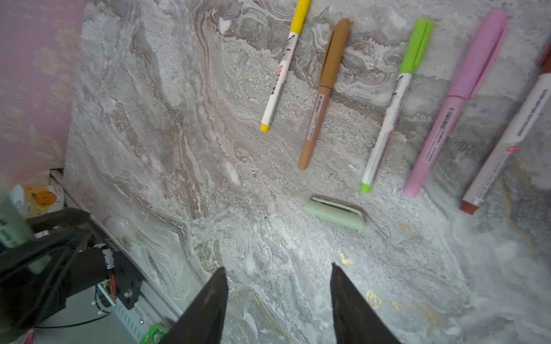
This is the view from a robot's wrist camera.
Query: If the yellow cap at (x=299, y=22) were slid to the pale green pen cap at (x=343, y=215), which way would it move in the image, down or up?
Result: Down
Query: gripper left or right of the yellow cap at (x=299, y=22)?
Result: Left
Query: If the goal is alignment with the pale green pen cap at (x=343, y=215), is the correct sideways move for the gripper right or left?
Result: Right
